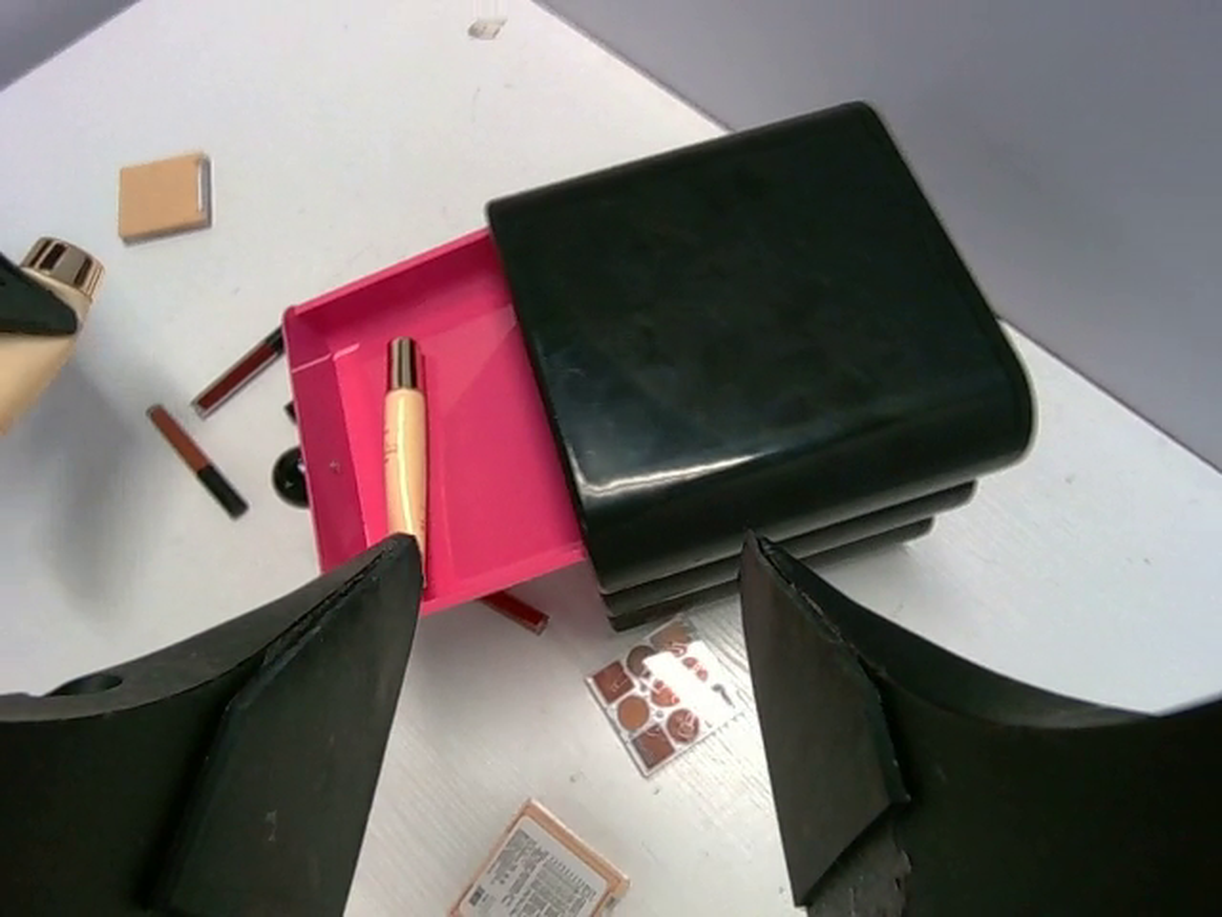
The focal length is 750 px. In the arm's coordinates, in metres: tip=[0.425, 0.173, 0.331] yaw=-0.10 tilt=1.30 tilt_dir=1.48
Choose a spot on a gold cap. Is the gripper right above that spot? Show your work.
Gold cap: pixel (58, 258)
Where the gripper would land: (618, 711)
Error right in the picture ≈ -0.294 m
Error up in the picture ≈ 0.211 m
Picture right, in the arm's axes = (cos(yaw), sin(yaw)) = (cos(-0.10), sin(-0.10)) = (0.995, -0.100)
Picture up, in the arm's axes = (-sin(yaw), cos(yaw)) = (0.100, 0.995)
Move = error right · picture right + error up · picture up = -0.294 · (0.995, -0.100) + 0.211 · (0.100, 0.995) = (-0.271, 0.239) m
New position = tip + move = (0.425, 0.173) + (-0.271, 0.239) = (0.154, 0.412) m
Length of the move = √((-0.271)² + 0.239²) = 0.361 m
Lined up (within 0.02 m)? 0.361 ≥ 0.02, so no
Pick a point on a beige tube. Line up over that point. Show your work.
Beige tube: pixel (405, 400)
Where the gripper would land: (618, 711)
Error right in the picture ≈ -0.099 m
Error up in the picture ≈ 0.128 m
Picture right, in the arm's axes = (cos(yaw), sin(yaw)) = (cos(-0.10), sin(-0.10)) = (0.995, -0.100)
Picture up, in the arm's axes = (-sin(yaw), cos(yaw)) = (0.100, 0.995)
Move = error right · picture right + error up · picture up = -0.099 · (0.995, -0.100) + 0.128 · (0.100, 0.995) = (-0.086, 0.137) m
New position = tip + move = (0.425, 0.173) + (-0.086, 0.137) = (0.339, 0.310) m
Length of the move = √((-0.086)² + 0.137²) = 0.162 m
Already lined up (within 0.02 m)? 0.162 ≥ 0.02, so no
